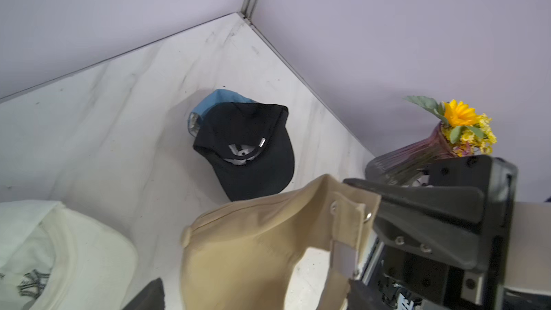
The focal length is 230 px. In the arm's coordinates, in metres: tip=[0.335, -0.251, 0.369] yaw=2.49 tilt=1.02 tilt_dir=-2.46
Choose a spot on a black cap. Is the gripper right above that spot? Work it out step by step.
Black cap: at (241, 139)
Going straight down, the gripper lands at: (206, 297)
Error right in the image ~ 0.081 m
Error up in the image ~ 0.298 m
Image right, in the arm's axes = (cos(yaw), sin(yaw)) = (cos(2.49), sin(2.49)) = (-0.795, 0.606)
Image up, in the arm's axes = (-sin(yaw), cos(yaw)) = (-0.606, -0.795)
Move = error right * image right + error up * image up = 0.081 * (-0.795, 0.606) + 0.298 * (-0.606, -0.795) = (-0.245, -0.188) m
Goal = tip + move = (0.335, -0.251) + (-0.245, -0.188) = (0.090, -0.439) m
Distance to move = sqrt((-0.245)**2 + (-0.188)**2) = 0.309 m
Lined up (within 0.02 m)? 0.309 >= 0.02, so no
